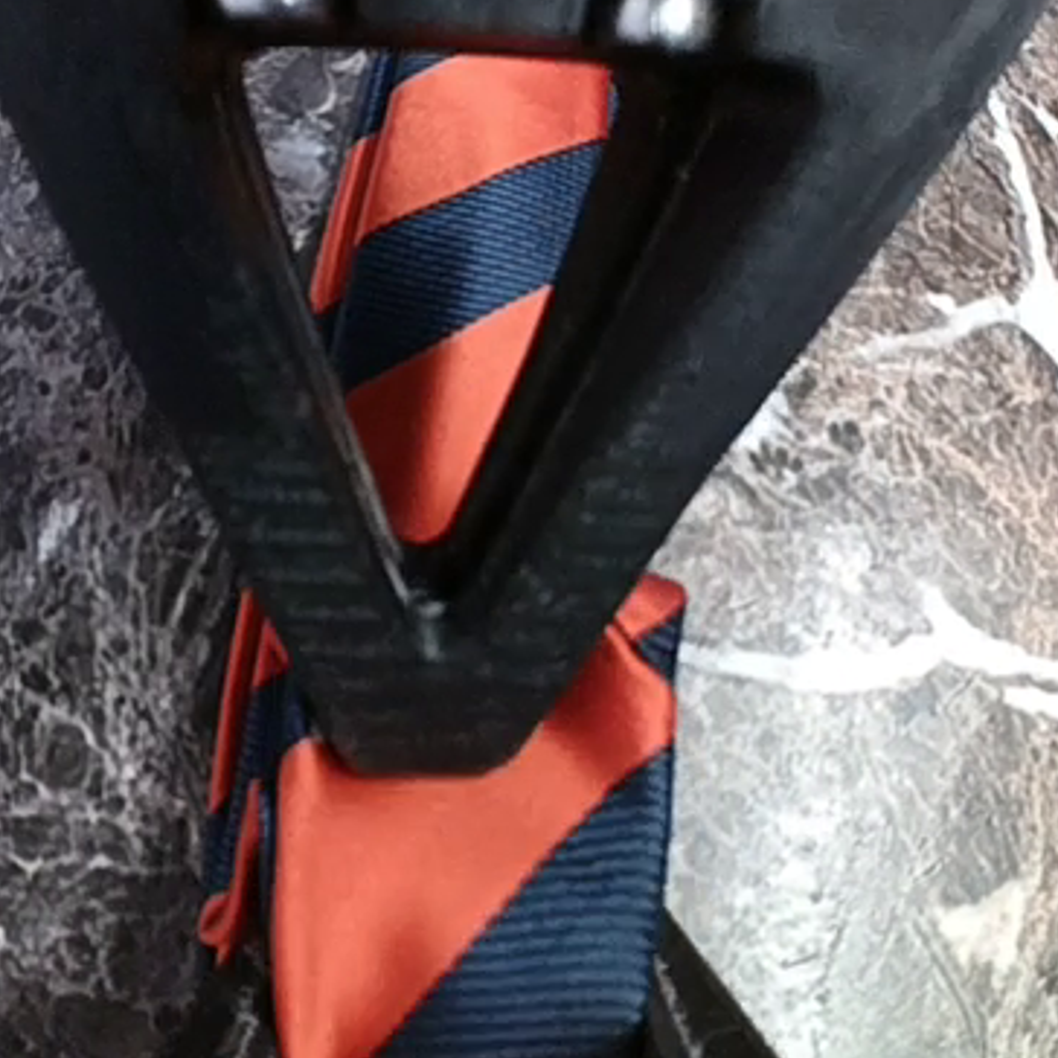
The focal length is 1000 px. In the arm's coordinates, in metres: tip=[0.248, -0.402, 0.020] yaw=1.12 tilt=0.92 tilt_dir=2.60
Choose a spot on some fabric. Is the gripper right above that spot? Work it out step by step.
Fabric: pixel (457, 928)
Where the gripper would land: (461, 951)
Gap right in the picture: about -0.001 m
Gap up in the picture: about 0.003 m
Picture right, in the arm's axes = (cos(yaw), sin(yaw)) = (cos(1.12), sin(1.12)) = (0.436, 0.900)
Picture up, in the arm's axes = (-sin(yaw), cos(yaw)) = (-0.900, 0.436)
Move = gap right * picture right + gap up * picture up = -0.001 * (0.436, 0.900) + 0.003 * (-0.900, 0.436) = (-0.003, 0.000) m
Target = tip + move = (0.248, -0.402) + (-0.003, 0.000) = (0.245, -0.402) m
Distance to move = sqrt((-0.003)^2 + 0.000^2) = 0.003 m
Lined up (within 0.02 m)? 0.003 < 0.02, so yes
